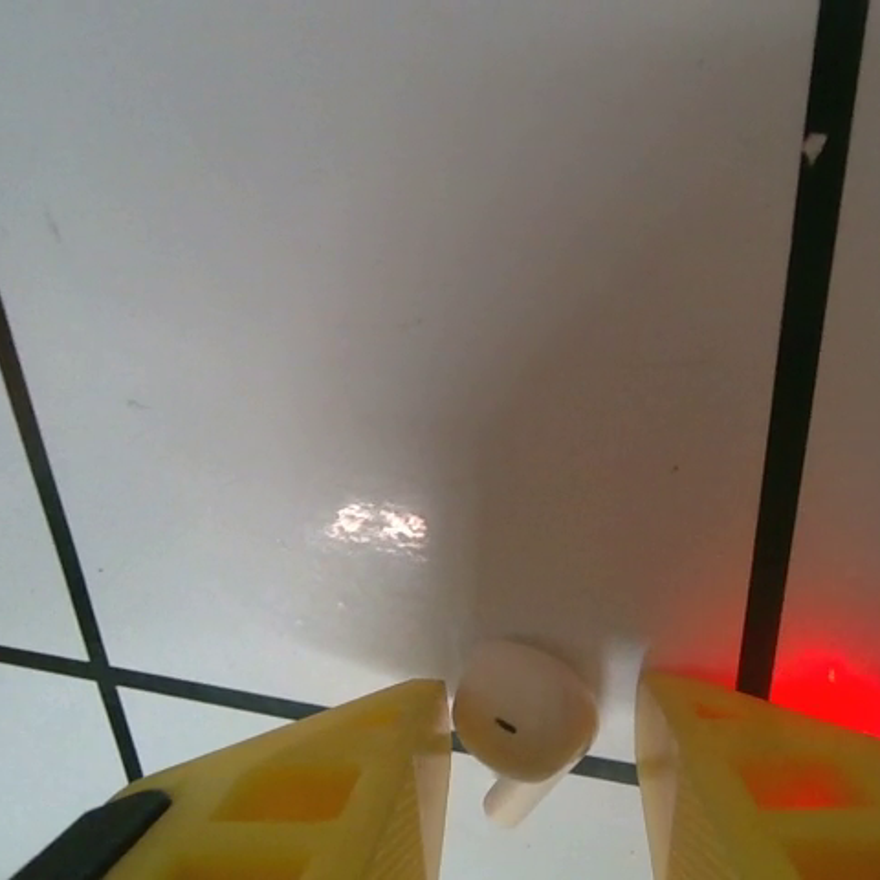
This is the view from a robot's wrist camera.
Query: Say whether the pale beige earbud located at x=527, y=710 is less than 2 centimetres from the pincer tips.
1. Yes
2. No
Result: 1. Yes
